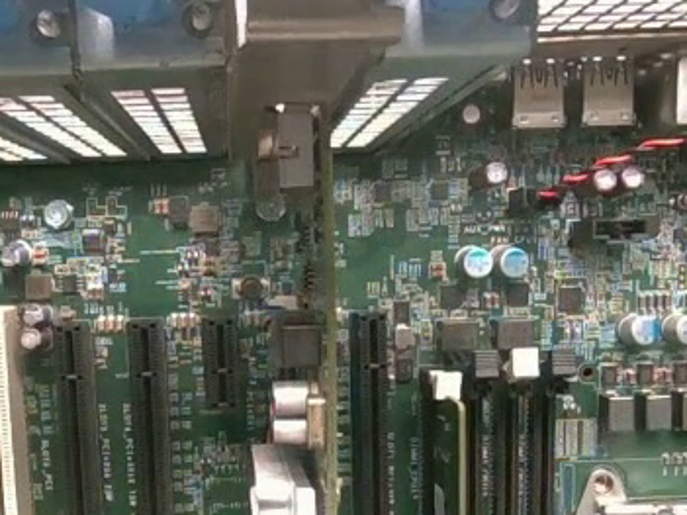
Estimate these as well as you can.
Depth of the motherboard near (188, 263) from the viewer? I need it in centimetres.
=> approximately 21.1 cm
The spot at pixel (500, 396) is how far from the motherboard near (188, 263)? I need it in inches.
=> approximately 3.7 in
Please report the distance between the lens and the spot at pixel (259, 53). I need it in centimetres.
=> approximately 10.7 cm
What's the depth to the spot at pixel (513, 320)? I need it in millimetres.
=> approximately 220 mm
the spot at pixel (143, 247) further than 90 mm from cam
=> yes
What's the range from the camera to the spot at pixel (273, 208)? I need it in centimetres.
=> approximately 21.1 cm
